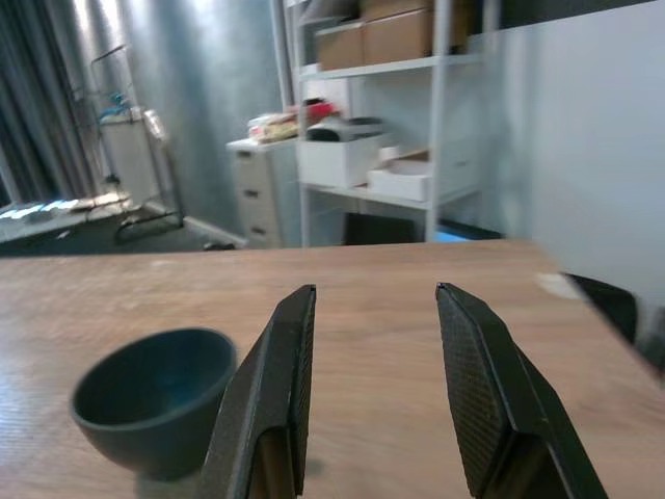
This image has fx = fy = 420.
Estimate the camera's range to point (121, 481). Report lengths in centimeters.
~25.0cm.
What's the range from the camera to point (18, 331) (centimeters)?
~45.0cm.
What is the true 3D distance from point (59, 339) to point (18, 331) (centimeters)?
~6.8cm.
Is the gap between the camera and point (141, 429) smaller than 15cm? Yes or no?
No.
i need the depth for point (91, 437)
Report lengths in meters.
~0.227m.
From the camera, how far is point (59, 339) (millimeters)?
~423mm.
